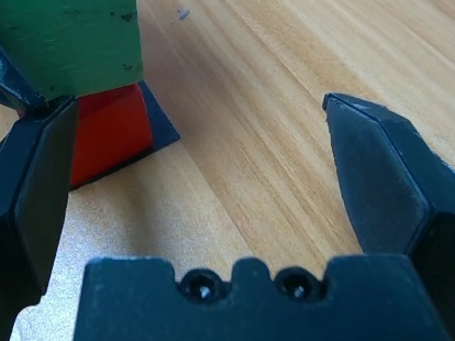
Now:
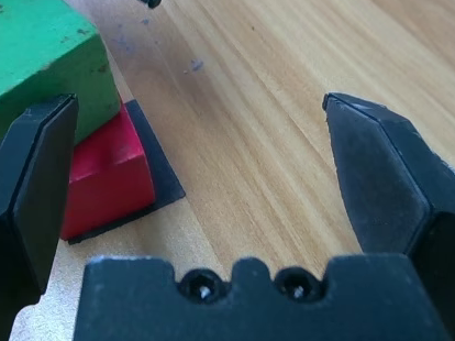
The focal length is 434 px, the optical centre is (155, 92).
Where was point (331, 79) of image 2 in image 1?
[315, 20]
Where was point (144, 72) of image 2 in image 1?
hidden
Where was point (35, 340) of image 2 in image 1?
hidden
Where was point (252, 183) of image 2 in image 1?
[244, 121]
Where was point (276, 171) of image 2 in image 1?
[267, 109]
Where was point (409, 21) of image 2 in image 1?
out of view
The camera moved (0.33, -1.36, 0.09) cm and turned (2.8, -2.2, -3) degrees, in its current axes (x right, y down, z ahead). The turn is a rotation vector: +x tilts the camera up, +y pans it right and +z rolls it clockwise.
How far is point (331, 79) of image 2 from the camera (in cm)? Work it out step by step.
Match in image 1: (315, 20)
Lens distortion: small
With the camera's turn undone = (315, 20) rotated by (-2.8, 2.2, 3) degrees = (336, 50)
Parallax in y = 50 - 79 = -29 px
Pixels from centre = 50 - 92 = -42 px
Depth = (focal length * move down - pixels from centre * move ahead) / parallax = (434 * (-1.36) - (-42) * 0.09) / (-29) = (-590.24 - (-3.78)) / (-29) = -586.46 / (-29) = 20.2 cm
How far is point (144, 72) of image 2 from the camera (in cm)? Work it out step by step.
Match in image 1: hidden, so can't triangulate
Depth by eye ~ 21.6 cm
